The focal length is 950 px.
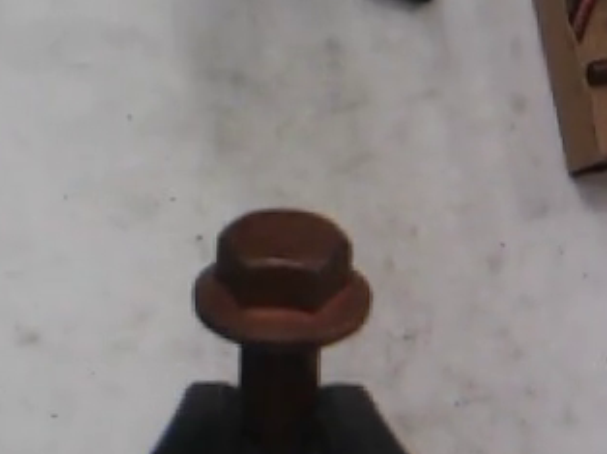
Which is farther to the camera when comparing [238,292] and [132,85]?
[132,85]

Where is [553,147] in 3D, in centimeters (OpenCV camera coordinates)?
(11.6, -3.7, 44.1)

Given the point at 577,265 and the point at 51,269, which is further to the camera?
the point at 577,265

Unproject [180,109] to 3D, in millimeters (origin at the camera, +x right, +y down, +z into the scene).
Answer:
(-55, -52, 417)

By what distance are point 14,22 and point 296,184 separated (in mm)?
143

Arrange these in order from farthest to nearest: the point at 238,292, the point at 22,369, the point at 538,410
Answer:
the point at 538,410
the point at 22,369
the point at 238,292

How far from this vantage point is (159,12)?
1.385ft

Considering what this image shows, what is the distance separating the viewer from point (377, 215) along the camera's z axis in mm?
424

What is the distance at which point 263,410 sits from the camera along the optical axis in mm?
111

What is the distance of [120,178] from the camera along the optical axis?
409 mm

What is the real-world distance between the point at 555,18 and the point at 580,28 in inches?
0.82

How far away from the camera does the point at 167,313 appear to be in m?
0.404

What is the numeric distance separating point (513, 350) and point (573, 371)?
2.8cm

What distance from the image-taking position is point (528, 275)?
43.0cm

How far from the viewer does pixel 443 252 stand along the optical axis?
16.77 inches

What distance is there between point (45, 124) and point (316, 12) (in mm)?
132

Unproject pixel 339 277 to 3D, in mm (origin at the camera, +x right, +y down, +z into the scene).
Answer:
(4, 6, 105)

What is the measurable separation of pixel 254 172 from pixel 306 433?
1.017ft

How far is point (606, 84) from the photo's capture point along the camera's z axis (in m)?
0.445

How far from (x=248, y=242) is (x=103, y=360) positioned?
307 mm

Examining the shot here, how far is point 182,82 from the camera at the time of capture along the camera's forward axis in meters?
0.419

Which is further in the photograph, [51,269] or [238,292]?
[51,269]

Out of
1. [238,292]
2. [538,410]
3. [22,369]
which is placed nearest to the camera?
[238,292]
